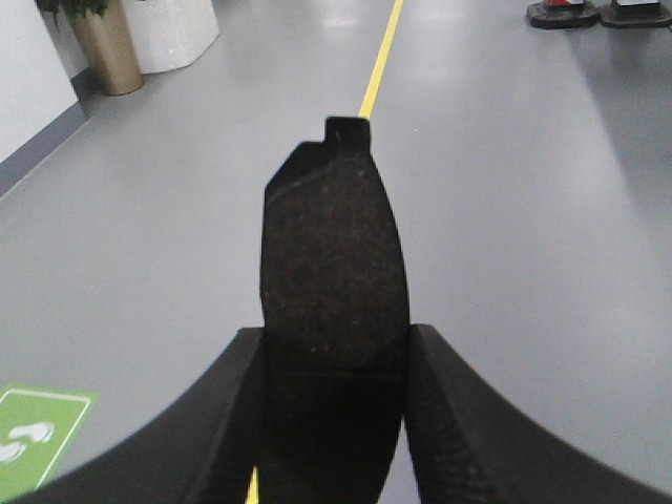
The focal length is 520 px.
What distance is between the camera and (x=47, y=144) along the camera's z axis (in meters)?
2.53

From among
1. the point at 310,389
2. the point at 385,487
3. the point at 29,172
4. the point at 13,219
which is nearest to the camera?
the point at 310,389

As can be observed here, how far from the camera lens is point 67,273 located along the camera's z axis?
179.9cm

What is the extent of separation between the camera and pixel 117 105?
2.95 meters

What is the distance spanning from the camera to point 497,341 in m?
1.37

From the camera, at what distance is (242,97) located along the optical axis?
9.279 ft

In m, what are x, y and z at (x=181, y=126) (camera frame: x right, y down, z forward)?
(-0.780, -0.556, 2.629)

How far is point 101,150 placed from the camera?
8.278 ft

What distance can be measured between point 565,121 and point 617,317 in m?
1.14

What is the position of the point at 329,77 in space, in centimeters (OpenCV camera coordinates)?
(-3.3, -89.0, 289.8)

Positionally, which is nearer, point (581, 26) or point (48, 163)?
point (48, 163)

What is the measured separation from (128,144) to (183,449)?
270.2 cm

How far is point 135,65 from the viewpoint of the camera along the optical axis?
303.2 centimetres

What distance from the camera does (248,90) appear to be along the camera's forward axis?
9.460 ft

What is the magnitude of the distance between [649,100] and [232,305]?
6.693ft

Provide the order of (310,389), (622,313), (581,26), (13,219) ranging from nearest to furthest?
(310,389), (622,313), (13,219), (581,26)

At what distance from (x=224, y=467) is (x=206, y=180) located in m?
2.18

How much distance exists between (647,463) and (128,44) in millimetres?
3039

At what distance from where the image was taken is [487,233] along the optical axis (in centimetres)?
172.2

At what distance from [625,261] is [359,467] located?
1.67m

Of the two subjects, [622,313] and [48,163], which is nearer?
[622,313]

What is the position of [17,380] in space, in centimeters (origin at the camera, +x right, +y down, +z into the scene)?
(-88.2, 40.2, 144.7)

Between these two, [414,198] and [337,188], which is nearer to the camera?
[337,188]
